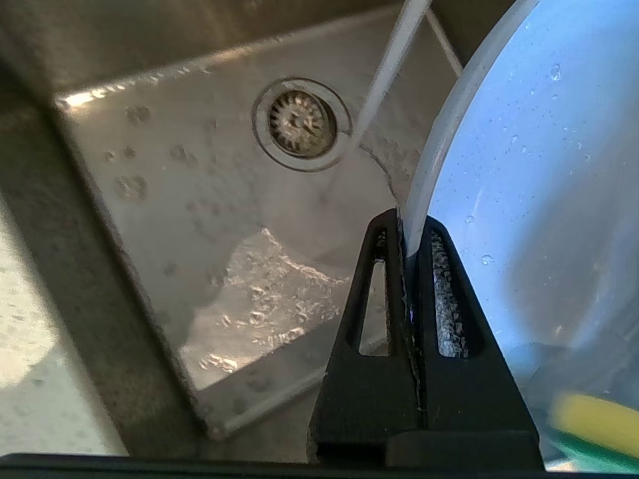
Give me the width of the round strainer drain, please. Round it.

0.11 metres

So how far away from us is the round strainer drain in this picture? Round it.

0.52 metres

depth of the plate
Round it.

0.18 metres

